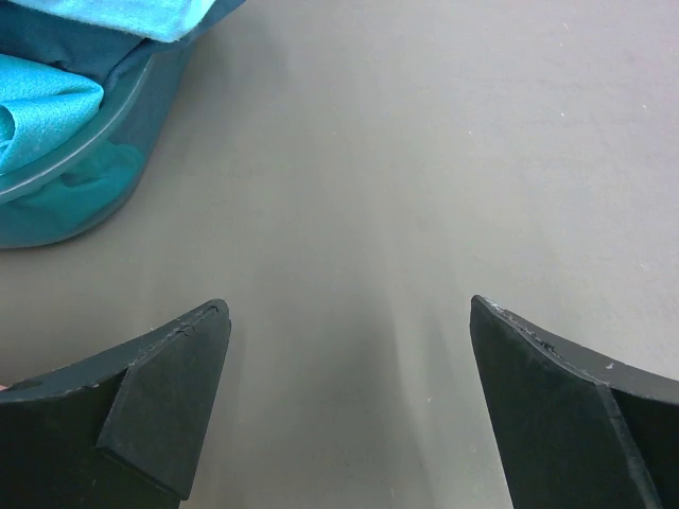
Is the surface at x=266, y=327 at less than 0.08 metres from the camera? No.
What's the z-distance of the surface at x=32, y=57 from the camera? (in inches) Depth: 5.9 inches.
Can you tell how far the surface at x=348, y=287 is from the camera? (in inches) Approximately 8.2 inches.
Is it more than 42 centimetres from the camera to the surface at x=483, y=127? No.
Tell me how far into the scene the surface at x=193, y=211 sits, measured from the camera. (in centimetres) Somewhere near 22.6 centimetres.
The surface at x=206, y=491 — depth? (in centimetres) Approximately 16.5 centimetres.
